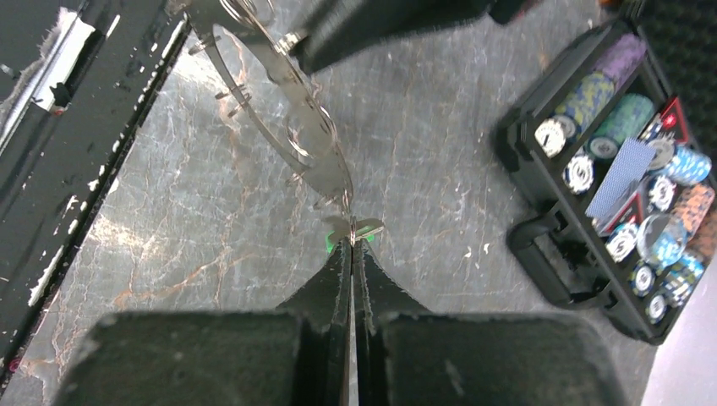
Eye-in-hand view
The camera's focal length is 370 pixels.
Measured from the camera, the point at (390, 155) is 14.1 in away.
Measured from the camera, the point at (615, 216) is 15.5 in away.
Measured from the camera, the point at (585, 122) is 13.9 in away.
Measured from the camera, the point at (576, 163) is 14.7 in away.
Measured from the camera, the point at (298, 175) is 12.8 in away.
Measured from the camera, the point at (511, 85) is 16.1 in away.
